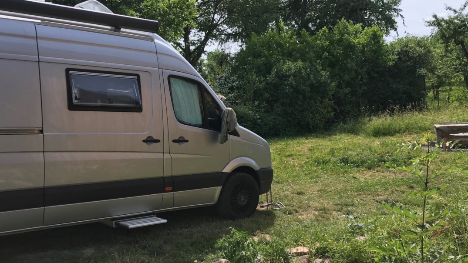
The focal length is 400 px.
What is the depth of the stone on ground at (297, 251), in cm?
419.5
